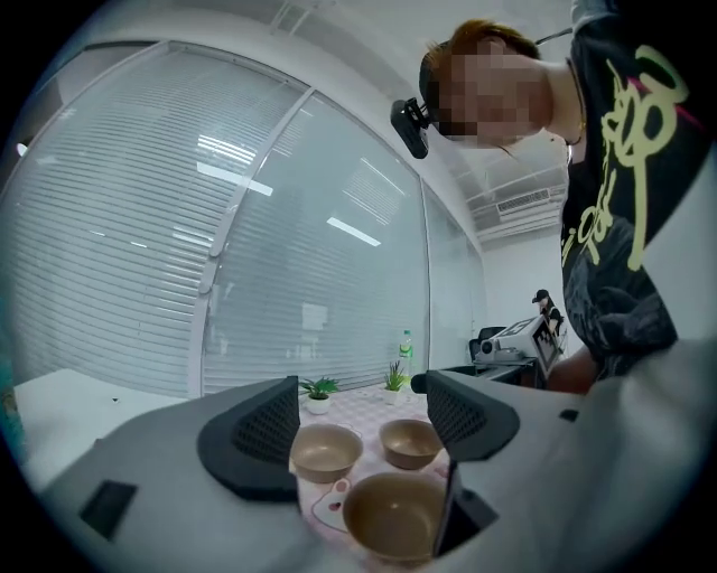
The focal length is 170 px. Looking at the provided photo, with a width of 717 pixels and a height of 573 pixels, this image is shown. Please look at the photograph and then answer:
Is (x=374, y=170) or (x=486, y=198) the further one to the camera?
(x=486, y=198)

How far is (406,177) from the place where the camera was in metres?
1.126

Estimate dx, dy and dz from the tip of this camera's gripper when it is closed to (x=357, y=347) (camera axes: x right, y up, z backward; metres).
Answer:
(-0.025, -0.178, -0.543)

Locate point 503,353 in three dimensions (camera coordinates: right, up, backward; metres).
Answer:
(0.184, -0.083, -0.175)

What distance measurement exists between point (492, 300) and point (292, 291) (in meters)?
3.112

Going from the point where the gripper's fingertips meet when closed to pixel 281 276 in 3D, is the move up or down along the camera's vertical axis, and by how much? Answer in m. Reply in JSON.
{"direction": "up", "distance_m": 0.092}

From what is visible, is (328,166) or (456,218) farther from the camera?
(456,218)

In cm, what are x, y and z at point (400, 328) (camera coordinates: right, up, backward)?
(19.6, -19.9, -84.2)

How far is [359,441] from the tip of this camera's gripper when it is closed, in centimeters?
21.3

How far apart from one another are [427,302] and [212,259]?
107.6 cm

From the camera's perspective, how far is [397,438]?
260mm

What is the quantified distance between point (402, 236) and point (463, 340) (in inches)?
48.09

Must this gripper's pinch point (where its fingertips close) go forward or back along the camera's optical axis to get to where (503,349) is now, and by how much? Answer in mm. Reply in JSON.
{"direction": "forward", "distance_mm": 74}

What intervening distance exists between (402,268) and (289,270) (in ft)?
2.001

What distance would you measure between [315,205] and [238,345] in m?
0.538

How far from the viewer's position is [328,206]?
63.3 centimetres

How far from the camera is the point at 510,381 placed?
0.417 feet

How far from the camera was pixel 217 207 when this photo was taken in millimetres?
360

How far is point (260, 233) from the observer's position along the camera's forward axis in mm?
451

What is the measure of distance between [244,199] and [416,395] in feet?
2.847

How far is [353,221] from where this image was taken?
712 mm

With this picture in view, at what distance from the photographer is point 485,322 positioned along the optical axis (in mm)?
2283

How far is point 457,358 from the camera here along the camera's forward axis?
133.9 centimetres

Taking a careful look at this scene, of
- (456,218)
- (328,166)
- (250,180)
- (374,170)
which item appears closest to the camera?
(250,180)

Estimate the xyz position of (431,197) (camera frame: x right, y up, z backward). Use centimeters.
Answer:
(64.7, 86.0, -139.6)

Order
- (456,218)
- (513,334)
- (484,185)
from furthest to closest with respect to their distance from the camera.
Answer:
(484,185), (456,218), (513,334)

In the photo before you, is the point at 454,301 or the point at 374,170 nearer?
the point at 374,170
